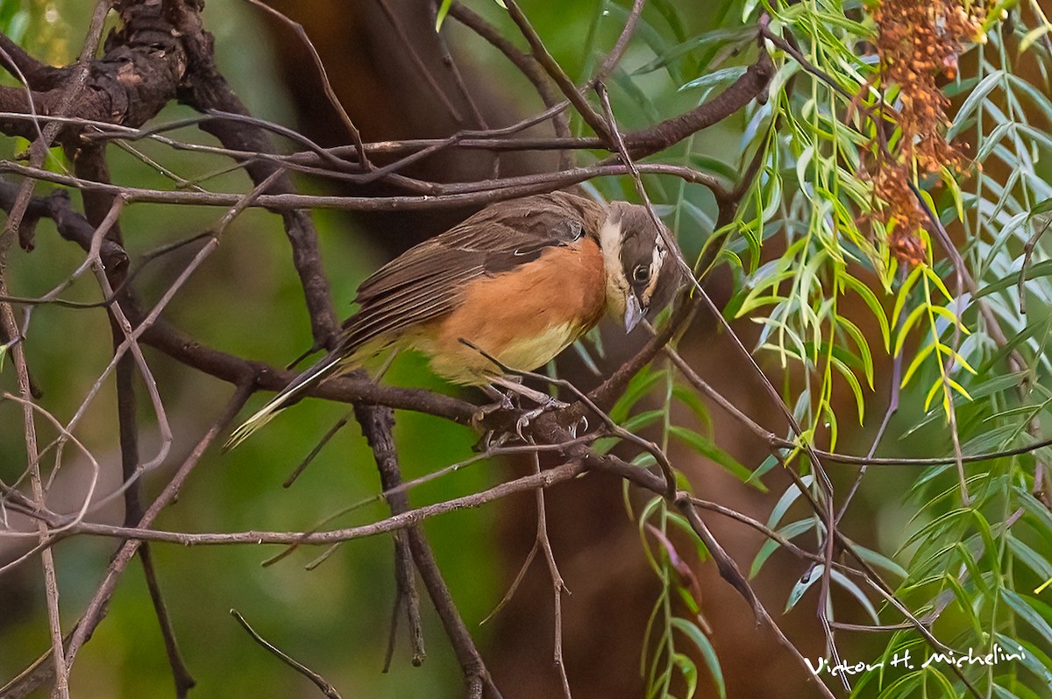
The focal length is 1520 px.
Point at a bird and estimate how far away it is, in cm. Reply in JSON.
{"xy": [499, 295], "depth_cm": 41.7}
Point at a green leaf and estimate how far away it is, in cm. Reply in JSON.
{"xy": [714, 454], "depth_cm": 37.7}
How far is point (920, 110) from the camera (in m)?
0.286
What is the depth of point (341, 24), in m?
0.483
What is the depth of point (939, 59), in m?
0.286
